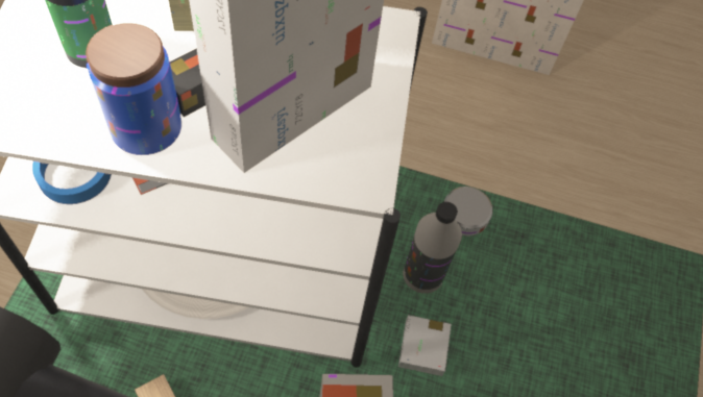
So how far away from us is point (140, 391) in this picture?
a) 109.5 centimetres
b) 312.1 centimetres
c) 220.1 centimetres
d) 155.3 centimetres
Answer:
a
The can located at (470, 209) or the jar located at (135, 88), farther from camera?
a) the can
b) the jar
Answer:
a
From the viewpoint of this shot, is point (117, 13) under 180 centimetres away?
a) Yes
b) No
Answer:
a
